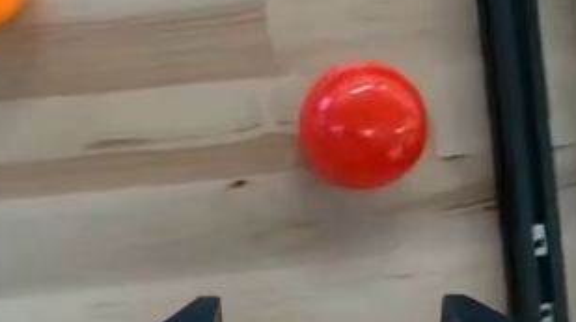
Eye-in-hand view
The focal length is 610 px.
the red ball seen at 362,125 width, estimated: 0.054 m
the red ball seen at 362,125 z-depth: 0.247 m
